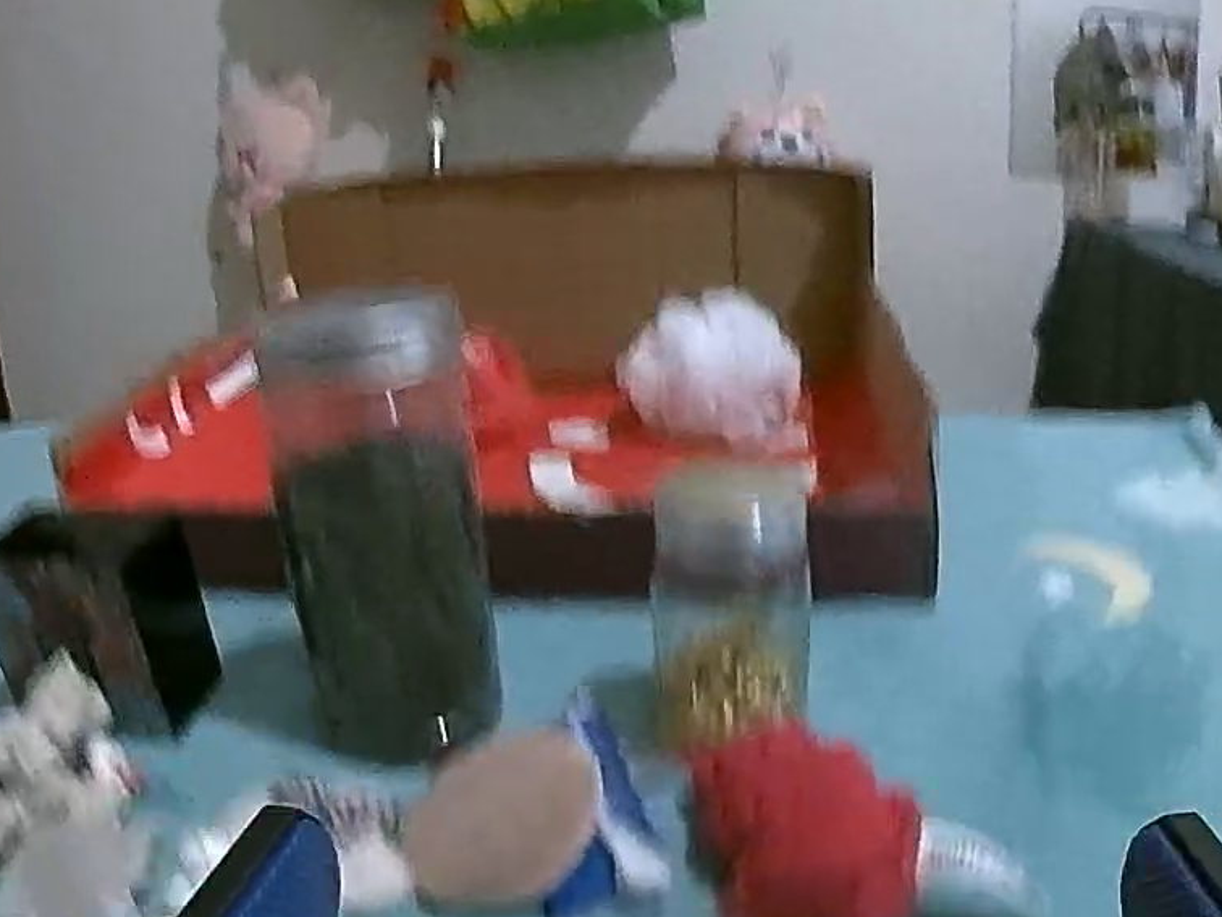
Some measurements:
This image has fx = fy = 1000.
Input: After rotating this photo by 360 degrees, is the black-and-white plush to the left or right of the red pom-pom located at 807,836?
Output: Left
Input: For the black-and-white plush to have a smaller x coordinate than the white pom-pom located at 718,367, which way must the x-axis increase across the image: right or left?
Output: Right
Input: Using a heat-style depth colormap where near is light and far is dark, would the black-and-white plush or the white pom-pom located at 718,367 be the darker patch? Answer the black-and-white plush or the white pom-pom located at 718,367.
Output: The white pom-pom
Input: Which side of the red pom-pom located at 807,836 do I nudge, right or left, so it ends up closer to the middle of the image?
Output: Right
